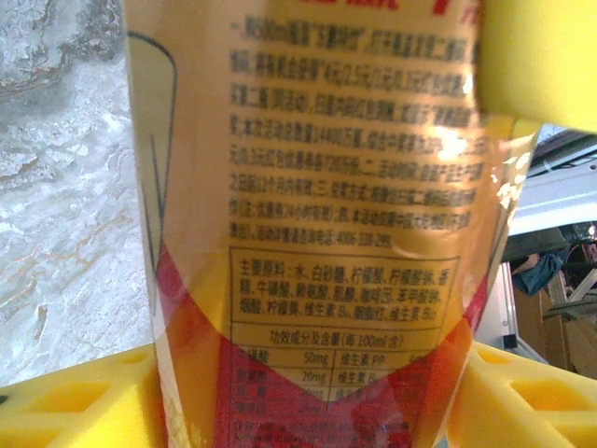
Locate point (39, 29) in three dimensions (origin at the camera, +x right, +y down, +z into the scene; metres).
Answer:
(-0.243, -0.180, 0.335)

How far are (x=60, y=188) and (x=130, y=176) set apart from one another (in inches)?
2.36

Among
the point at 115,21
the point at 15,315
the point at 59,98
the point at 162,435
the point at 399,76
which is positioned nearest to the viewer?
the point at 399,76

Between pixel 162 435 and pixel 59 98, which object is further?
pixel 59 98

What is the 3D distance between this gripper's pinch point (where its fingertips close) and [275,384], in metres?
0.028

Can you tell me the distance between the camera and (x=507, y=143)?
5.4cm

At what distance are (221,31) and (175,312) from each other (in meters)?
0.045

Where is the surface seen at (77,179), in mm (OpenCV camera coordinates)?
(-193, -39, 312)

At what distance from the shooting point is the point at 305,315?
6.3 cm

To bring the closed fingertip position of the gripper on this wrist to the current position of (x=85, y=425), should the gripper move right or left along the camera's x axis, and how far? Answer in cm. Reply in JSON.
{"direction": "left", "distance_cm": 3.6}

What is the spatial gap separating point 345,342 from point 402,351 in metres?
0.011

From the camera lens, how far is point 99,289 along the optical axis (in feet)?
0.962

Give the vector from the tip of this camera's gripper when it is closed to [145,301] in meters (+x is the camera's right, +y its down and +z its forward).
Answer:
(-0.137, 0.031, 0.222)

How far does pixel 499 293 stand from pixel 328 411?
87.3 cm

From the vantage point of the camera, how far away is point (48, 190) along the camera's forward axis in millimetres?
293

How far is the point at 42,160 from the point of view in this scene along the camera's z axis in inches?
11.74

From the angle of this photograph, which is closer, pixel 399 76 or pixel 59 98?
pixel 399 76

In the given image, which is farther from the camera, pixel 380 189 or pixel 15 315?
pixel 15 315

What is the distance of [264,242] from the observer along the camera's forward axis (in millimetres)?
58

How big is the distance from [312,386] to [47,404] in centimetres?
5.0

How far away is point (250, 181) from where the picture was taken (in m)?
0.055

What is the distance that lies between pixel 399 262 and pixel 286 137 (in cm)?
2.7

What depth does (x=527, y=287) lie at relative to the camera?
1661mm

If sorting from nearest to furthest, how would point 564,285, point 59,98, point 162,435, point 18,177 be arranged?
point 162,435
point 18,177
point 59,98
point 564,285

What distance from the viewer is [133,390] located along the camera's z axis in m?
0.070

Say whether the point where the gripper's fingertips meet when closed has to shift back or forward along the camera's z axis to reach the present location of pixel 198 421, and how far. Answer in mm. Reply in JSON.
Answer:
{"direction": "back", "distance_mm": 24}

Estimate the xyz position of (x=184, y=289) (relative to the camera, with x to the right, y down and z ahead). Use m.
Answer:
(-0.020, 0.011, 0.062)
